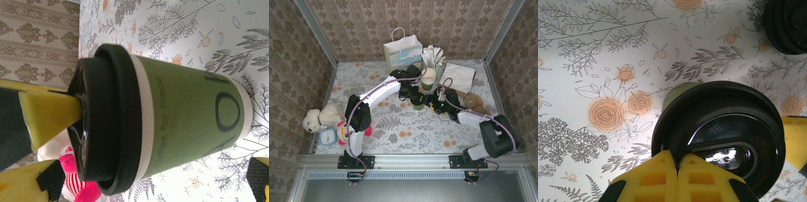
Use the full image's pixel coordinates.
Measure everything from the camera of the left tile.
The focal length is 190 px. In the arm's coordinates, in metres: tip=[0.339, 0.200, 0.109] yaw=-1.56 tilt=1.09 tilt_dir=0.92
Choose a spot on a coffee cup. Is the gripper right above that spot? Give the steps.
Coffee cup: pixel (191, 119)
Going straight down, the gripper lands at: (156, 167)
Gap right in the image ≈ 0.004 m
Gap up in the image ≈ 0.023 m
Image right, in the arm's axes = (cos(yaw), sin(yaw)) = (cos(-1.56), sin(-1.56)) = (0.011, -1.000)
Image up, in the arm's axes = (-sin(yaw), cos(yaw)) = (1.000, 0.011)
Move = gap right × image right + gap up × image up = 0.004 × (0.011, -1.000) + 0.023 × (1.000, 0.011) = (0.023, -0.004) m
New position = tip + move = (0.339, 0.200) + (0.023, -0.004) = (0.362, 0.196) m
Distance to move = √(0.023² + (-0.004)²) = 0.023 m
Lined up (within 0.02 m)? 0.023 ≥ 0.02, so no
